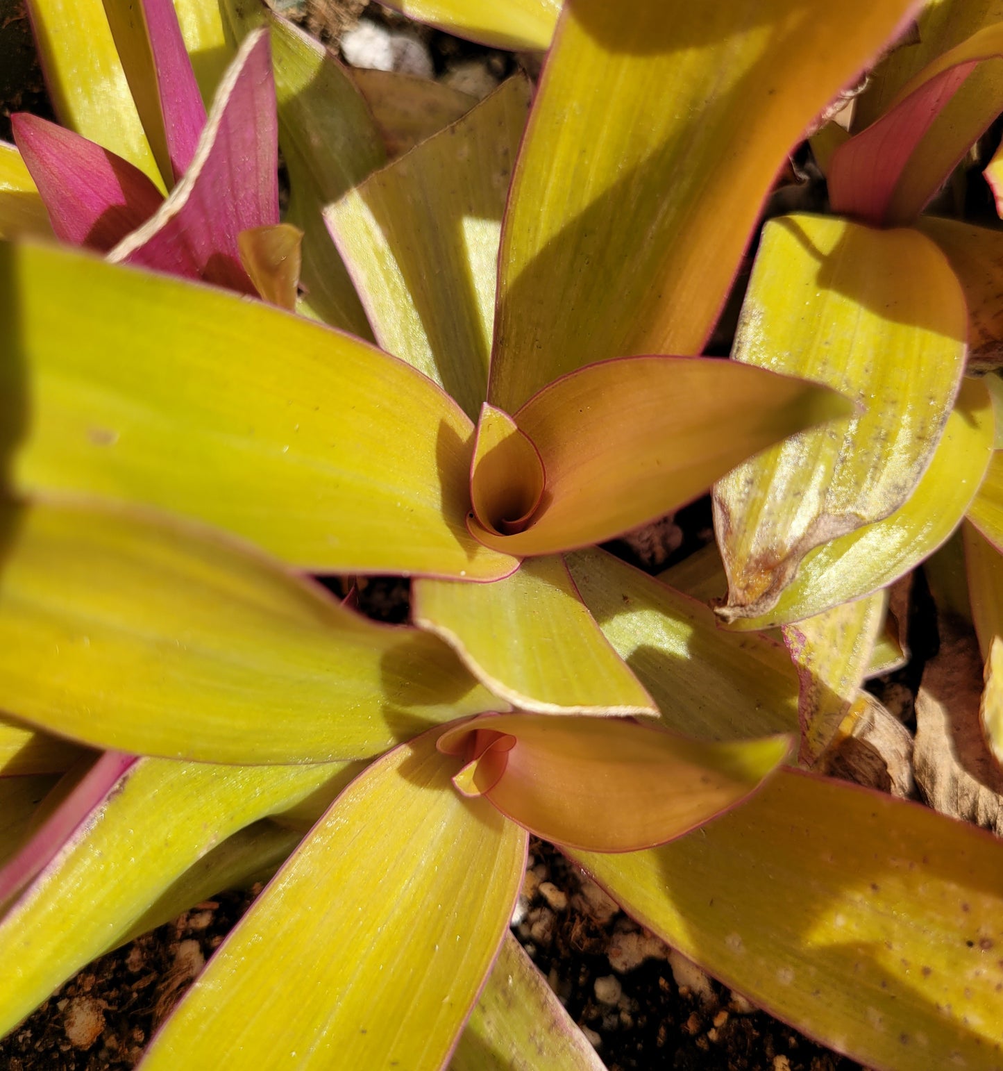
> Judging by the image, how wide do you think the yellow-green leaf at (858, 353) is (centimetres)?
approx. 4 cm
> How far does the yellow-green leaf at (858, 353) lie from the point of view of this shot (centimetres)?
approx. 24 cm
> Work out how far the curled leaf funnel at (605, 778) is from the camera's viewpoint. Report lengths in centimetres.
approx. 22 cm
